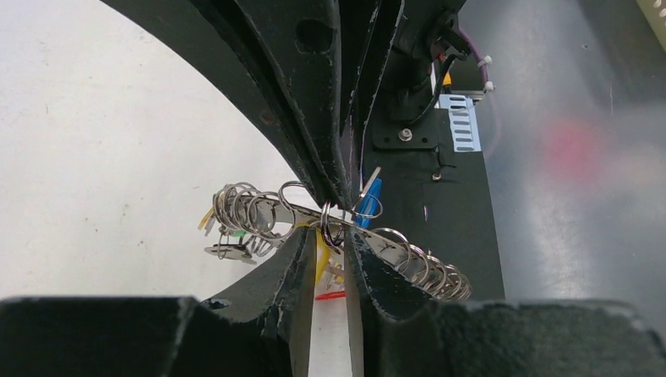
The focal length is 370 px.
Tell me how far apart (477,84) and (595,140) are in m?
0.140

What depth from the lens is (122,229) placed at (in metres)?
0.351

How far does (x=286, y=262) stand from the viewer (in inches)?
4.01

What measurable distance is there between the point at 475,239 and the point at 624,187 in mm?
176

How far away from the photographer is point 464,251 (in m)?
0.348

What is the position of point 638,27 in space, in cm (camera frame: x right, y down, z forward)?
(38.3, -20.1, 45.4)

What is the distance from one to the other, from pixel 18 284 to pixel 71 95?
20.3cm

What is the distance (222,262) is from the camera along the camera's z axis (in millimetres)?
341

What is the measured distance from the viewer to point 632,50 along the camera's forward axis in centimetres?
44.1

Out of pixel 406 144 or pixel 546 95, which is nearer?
pixel 406 144

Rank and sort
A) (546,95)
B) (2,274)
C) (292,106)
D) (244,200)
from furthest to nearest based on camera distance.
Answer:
(546,95) > (2,274) > (244,200) > (292,106)

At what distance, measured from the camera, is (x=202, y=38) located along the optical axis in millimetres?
84

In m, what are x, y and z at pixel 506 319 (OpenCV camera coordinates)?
(0.016, 0.012, 0.033)

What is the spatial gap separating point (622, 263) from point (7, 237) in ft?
1.938

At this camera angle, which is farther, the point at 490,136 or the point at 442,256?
the point at 490,136

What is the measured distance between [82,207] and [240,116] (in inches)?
7.10

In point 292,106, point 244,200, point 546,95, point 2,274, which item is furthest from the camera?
point 546,95

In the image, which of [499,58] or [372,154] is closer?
[372,154]

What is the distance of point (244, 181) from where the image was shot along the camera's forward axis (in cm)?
37.4

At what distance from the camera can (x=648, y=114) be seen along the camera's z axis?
41.0 centimetres

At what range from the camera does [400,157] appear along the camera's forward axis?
38.0cm

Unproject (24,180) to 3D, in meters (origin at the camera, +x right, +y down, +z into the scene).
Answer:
(-0.313, -0.008, 0.367)

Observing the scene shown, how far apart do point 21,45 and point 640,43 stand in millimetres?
740
